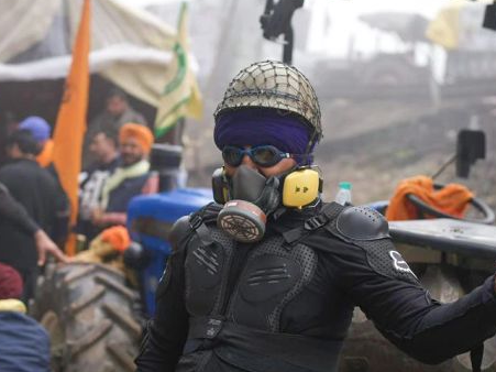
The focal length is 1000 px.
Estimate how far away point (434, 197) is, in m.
4.598
